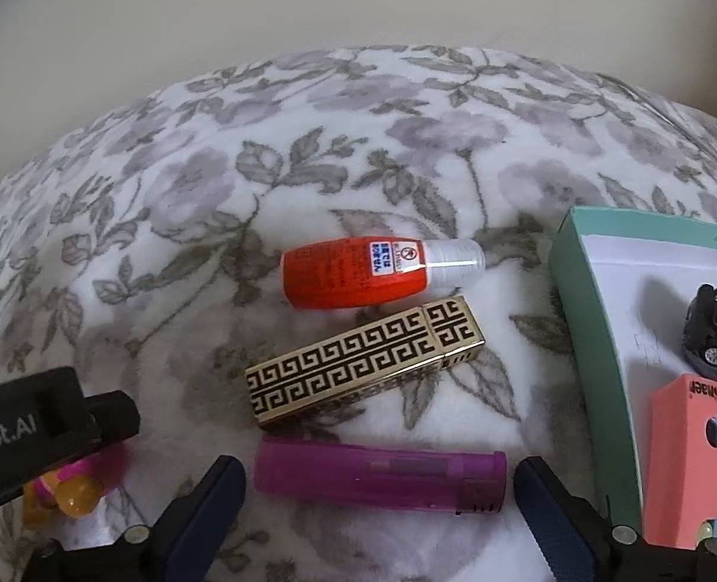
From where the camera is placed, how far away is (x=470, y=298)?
0.444 ft

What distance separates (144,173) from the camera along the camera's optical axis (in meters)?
0.220

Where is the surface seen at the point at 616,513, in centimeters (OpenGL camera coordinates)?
(7.9, -6.3, -7.3)

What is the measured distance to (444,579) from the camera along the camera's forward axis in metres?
0.084

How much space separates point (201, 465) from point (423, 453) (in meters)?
0.080

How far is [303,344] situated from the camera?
0.133 metres

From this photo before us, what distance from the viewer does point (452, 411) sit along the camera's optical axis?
11.4cm

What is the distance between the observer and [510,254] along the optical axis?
14.4 centimetres

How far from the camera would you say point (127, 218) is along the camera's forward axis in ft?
0.641

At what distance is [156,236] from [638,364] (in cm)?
23.9

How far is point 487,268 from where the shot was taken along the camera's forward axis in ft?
0.464

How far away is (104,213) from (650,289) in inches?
12.63

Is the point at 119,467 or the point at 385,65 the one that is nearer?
the point at 119,467

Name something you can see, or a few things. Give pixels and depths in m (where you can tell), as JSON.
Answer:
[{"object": "salmon-pink block", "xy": [683, 461]}, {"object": "purple lighter", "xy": [379, 476], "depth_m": 0.096}]

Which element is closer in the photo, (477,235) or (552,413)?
(552,413)

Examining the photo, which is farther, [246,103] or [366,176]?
[246,103]

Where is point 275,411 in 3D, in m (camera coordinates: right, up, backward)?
(-0.026, -0.037, -0.107)

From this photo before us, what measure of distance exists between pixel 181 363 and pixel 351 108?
0.182 metres
